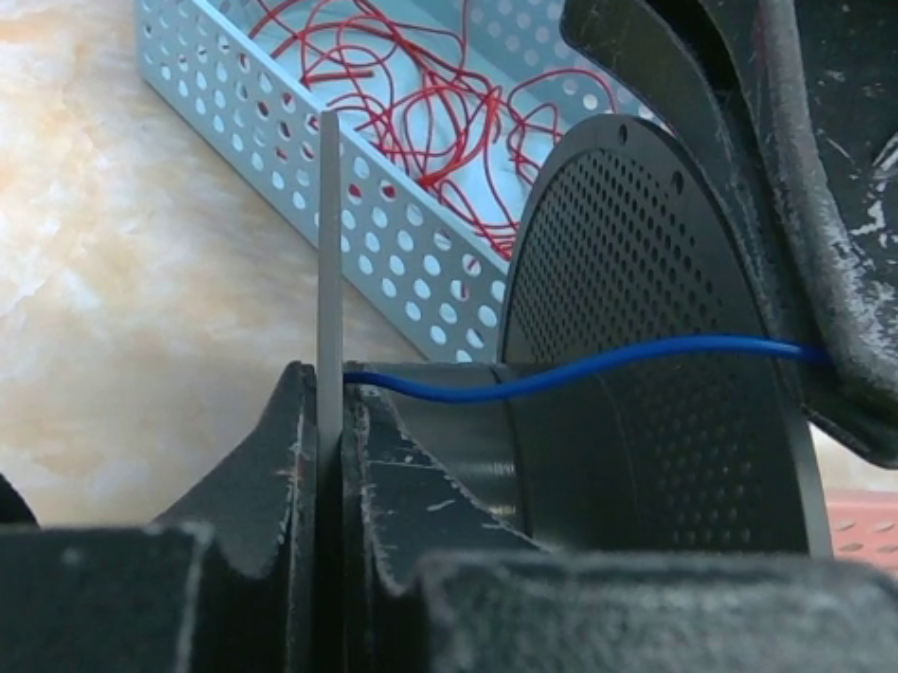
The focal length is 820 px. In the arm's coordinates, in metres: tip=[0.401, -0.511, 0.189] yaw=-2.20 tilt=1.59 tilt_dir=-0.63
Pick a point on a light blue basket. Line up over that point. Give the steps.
Light blue basket: at (425, 268)
Going straight down, the gripper lands at: (268, 662)
Gap right in the image ≈ 0.050 m
Gap up in the image ≈ 0.134 m
Image right, in the arm's axes = (cos(yaw), sin(yaw)) = (cos(-2.20), sin(-2.20)) = (-0.589, -0.808)
Image up, in the arm's axes = (-sin(yaw), cos(yaw)) = (0.808, -0.589)
Move = gap right × image right + gap up × image up = 0.050 × (-0.589, -0.808) + 0.134 × (0.808, -0.589) = (0.079, -0.119) m
Target = tip + move = (0.401, -0.511) + (0.079, -0.119) = (0.480, -0.630) m
Length of the move = √(0.079² + (-0.119)²) = 0.143 m
Lined up to begin with (within 0.02 m)? 0.143 ≥ 0.02, so no
